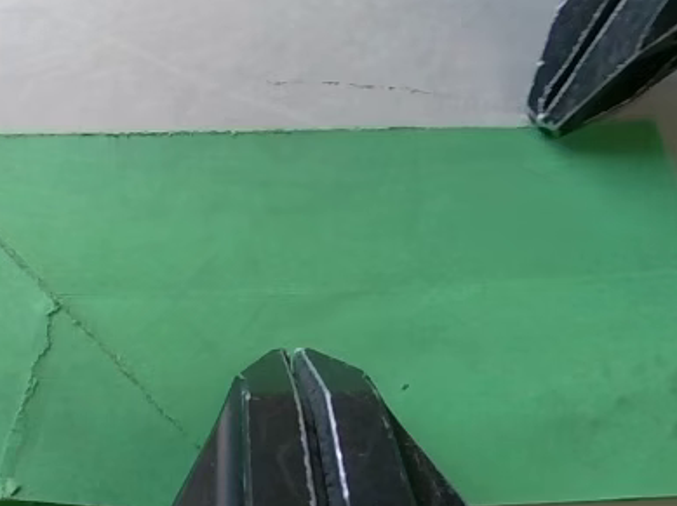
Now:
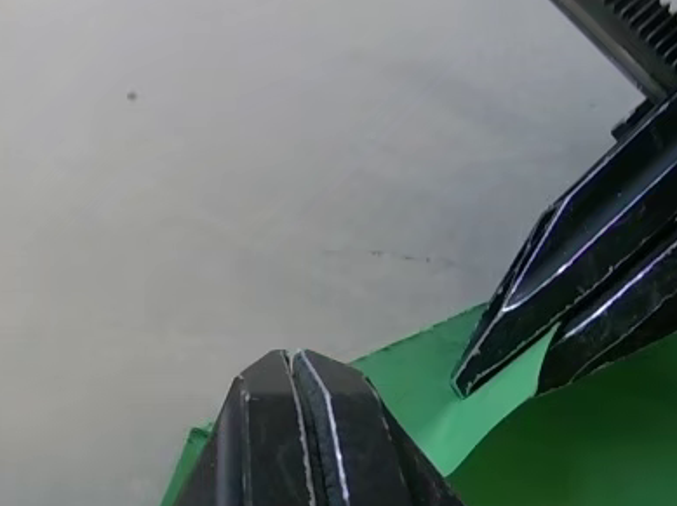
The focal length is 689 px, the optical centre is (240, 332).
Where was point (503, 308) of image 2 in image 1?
moved
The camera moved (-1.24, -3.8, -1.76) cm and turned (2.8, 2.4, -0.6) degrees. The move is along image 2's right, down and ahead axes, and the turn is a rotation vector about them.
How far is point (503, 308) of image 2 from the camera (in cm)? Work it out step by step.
Same point in image 1: it moved, so can't triangulate
Depth by eye ≈ 12.1 cm
